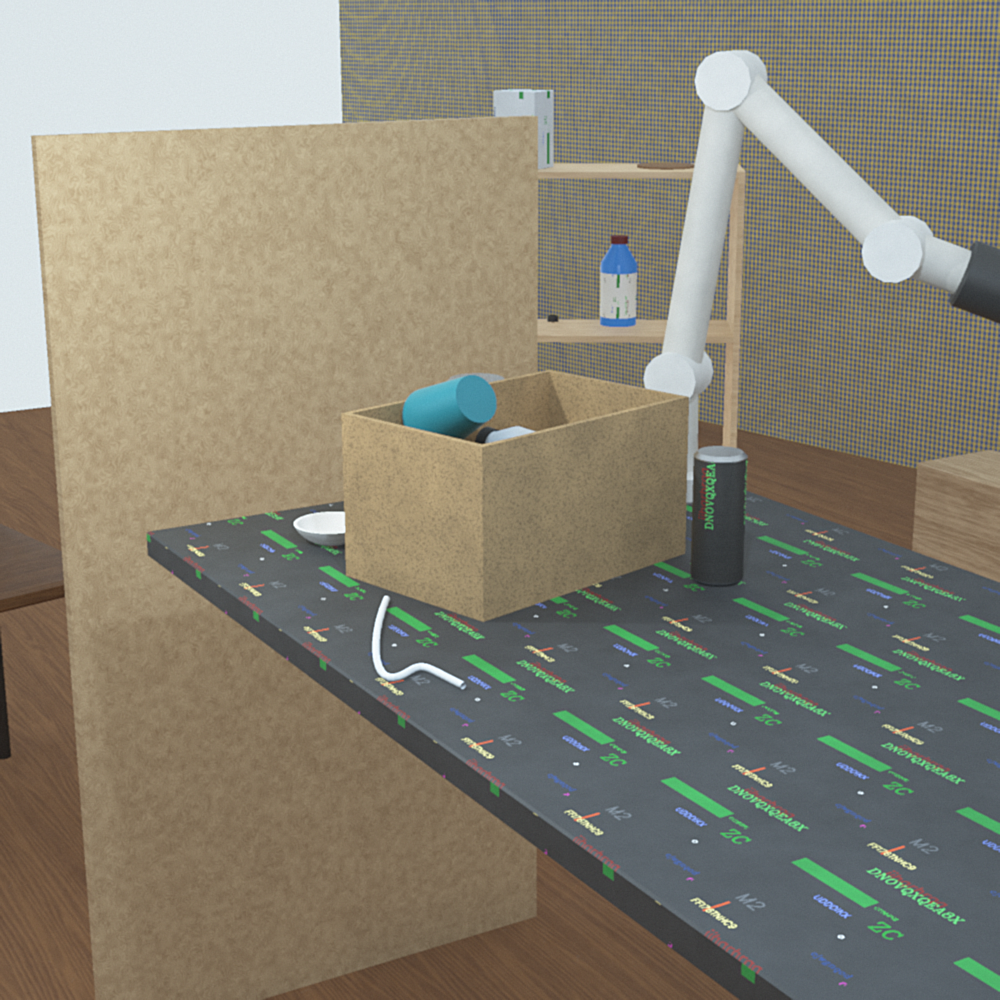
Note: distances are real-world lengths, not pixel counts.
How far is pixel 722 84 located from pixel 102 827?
4.072 feet

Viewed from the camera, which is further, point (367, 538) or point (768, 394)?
point (768, 394)

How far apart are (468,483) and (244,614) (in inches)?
10.61

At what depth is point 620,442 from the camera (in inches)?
68.85

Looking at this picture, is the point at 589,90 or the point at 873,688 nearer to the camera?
the point at 873,688

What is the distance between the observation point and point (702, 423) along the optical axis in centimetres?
595.4

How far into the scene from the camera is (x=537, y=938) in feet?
8.757

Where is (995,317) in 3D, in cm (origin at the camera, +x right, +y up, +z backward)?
(51.4, 18.9, -181.8)

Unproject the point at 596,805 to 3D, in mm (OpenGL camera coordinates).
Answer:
(70, -222, -1274)

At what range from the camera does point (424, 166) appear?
2.332m

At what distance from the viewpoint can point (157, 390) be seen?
87.15 inches

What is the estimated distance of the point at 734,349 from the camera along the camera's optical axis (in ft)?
9.677

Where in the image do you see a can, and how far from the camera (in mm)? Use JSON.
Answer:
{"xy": [718, 516], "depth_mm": 1727}

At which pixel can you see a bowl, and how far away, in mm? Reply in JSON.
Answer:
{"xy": [323, 528], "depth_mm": 1931}

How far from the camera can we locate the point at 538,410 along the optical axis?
194.0 centimetres

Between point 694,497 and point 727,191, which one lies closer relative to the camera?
point 694,497

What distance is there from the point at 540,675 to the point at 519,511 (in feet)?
0.655

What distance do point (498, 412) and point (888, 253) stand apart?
17.39 inches

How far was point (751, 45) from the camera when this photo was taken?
18.161 feet
